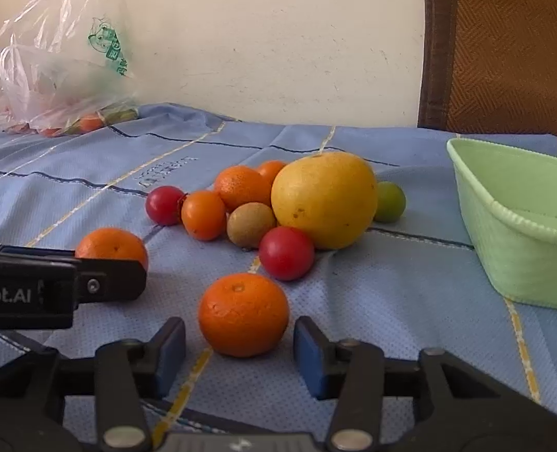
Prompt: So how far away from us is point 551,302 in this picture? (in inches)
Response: 7.0

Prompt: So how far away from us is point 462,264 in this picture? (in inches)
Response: 8.7

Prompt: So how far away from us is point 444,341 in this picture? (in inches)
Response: 6.4

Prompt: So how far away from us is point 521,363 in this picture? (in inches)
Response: 5.9

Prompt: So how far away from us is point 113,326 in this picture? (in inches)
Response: 6.5

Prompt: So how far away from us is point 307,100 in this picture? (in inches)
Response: 19.5

